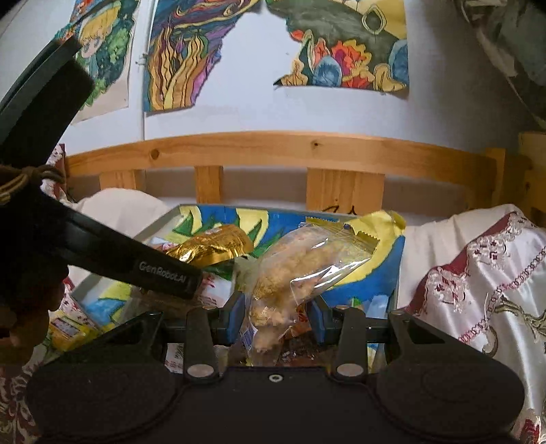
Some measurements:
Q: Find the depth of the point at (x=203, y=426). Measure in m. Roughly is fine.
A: about 0.04 metres
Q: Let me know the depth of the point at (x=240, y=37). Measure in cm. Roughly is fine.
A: about 36 centimetres
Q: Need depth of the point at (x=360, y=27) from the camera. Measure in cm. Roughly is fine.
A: about 31 centimetres
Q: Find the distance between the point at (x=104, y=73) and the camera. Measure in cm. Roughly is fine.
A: about 42 centimetres
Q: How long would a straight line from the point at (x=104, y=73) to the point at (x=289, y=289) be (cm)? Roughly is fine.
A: about 67 centimetres
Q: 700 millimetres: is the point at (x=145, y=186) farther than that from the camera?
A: no
